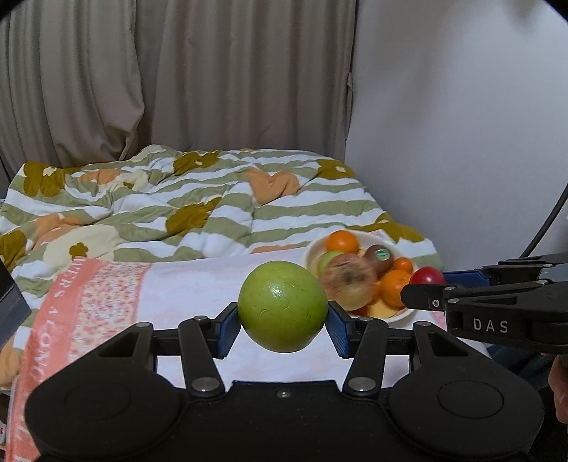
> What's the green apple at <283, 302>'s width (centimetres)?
4.7 centimetres
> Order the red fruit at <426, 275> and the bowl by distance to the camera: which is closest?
the red fruit
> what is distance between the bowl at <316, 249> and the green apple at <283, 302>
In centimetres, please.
32.4 centimetres
